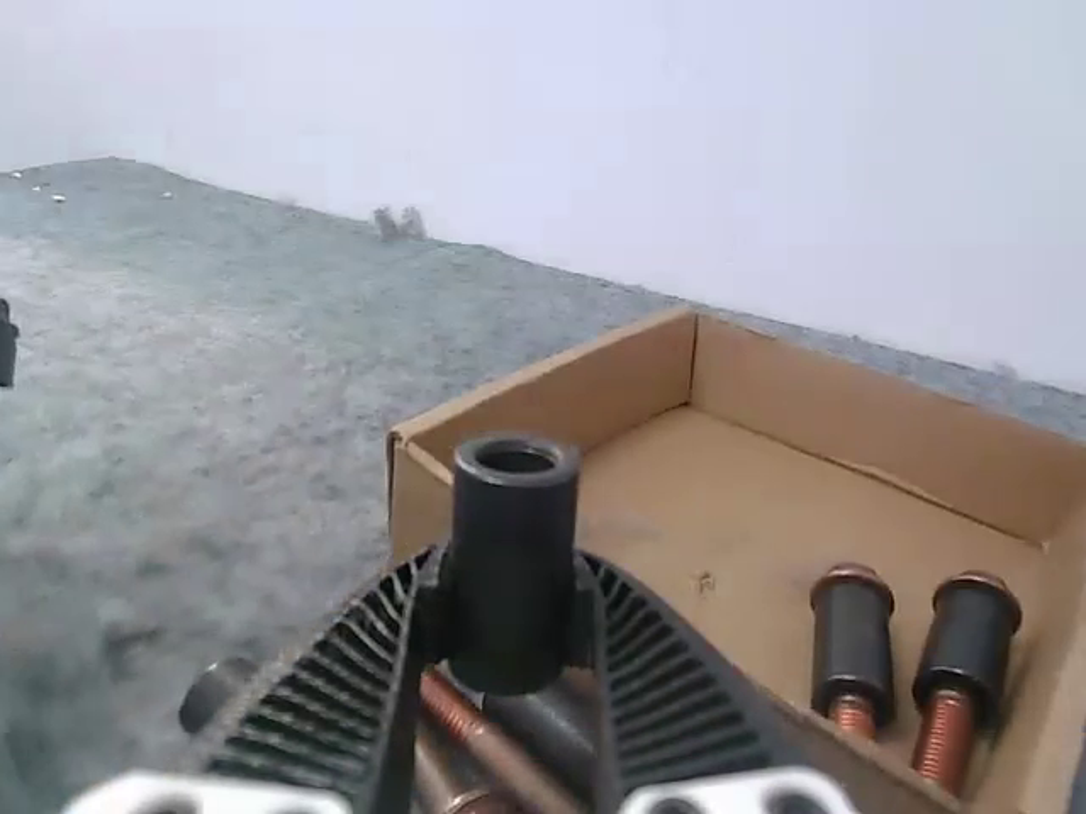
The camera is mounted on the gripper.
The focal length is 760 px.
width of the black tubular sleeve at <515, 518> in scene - 2 centimeters
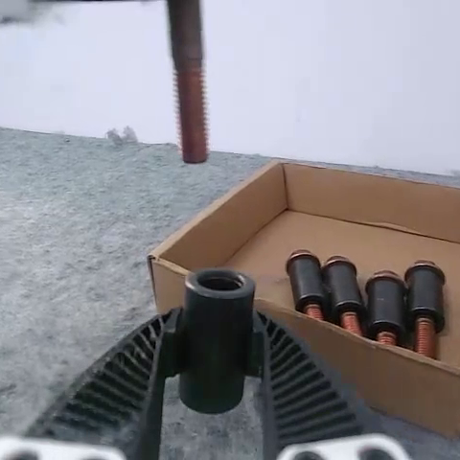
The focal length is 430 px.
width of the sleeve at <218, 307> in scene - 2 centimeters
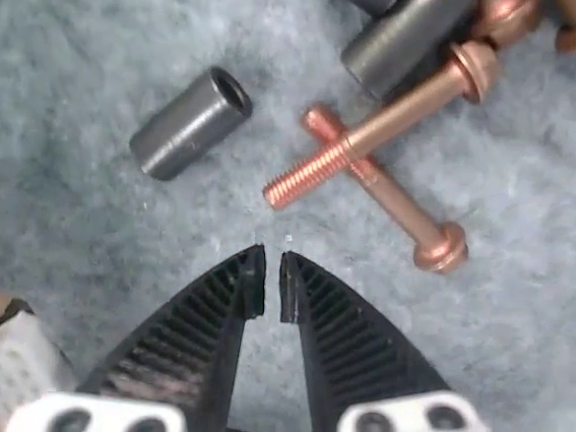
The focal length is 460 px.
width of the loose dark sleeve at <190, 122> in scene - 2 centimeters
